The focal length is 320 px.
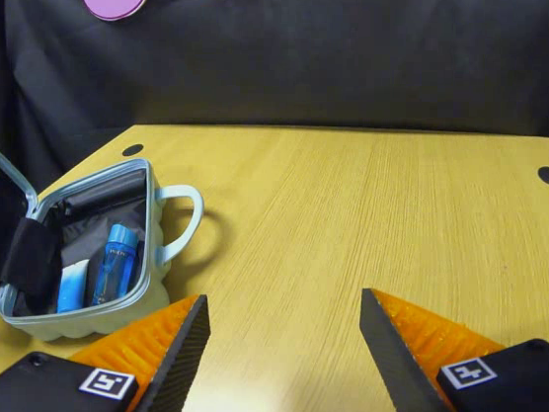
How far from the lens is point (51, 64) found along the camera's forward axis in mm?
680

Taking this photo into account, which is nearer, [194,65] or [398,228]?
[398,228]

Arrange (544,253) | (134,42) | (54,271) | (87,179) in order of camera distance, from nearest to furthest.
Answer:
(544,253), (54,271), (87,179), (134,42)

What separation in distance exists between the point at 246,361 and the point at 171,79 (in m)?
0.658

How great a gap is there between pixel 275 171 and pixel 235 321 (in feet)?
1.024

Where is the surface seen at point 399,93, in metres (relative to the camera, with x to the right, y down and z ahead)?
(0.244, -0.241, 0.545)

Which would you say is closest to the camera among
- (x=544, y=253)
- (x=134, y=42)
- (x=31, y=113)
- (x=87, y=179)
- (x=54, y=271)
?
(x=544, y=253)

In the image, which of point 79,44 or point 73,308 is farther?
point 79,44

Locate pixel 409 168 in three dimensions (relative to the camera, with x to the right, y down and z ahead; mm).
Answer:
(232, -68, 509)

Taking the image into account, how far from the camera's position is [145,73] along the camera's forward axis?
0.654m

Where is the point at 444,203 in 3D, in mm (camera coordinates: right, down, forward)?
(255, 2, 431)

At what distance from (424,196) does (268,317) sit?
30.5 cm

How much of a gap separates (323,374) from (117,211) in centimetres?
42.6

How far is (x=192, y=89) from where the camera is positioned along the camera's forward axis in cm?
66.5

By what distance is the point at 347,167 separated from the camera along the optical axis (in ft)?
1.762

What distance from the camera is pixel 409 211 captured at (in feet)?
1.415

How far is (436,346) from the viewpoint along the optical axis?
96 mm

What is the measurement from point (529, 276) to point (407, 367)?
13.38 inches

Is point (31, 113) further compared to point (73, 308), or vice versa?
point (31, 113)

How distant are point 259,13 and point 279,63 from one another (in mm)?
123

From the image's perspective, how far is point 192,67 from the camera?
0.617 m

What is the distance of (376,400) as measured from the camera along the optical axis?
0.784 feet

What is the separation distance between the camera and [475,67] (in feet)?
1.473
